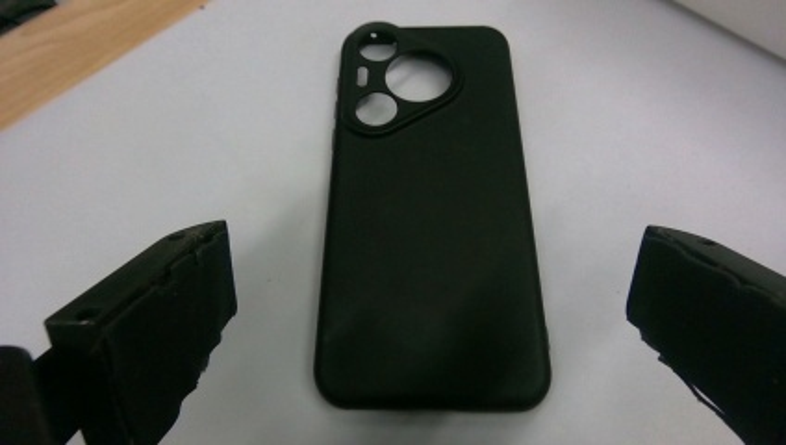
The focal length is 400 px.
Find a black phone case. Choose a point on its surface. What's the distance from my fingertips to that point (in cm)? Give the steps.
Where the fingertips would meet: pixel (429, 246), depth ~ 11.2 cm
Black phone case: pixel (432, 343), depth ~ 13.1 cm
Ahead = object depth - fingertip depth = 13.1 - 11.2 = 1.9 cm
Right of the fingertips ~ 0.3 cm
Down from the fingertips ~ 3.3 cm
Total distance = sqrt(ahead**2 + right**2 + down**2) = sqrt(1.9**2 + 0.3**2 + 3.3**2) = 3.8 cm
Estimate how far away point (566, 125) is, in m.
0.17
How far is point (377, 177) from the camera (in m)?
0.15
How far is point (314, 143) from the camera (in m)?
0.17
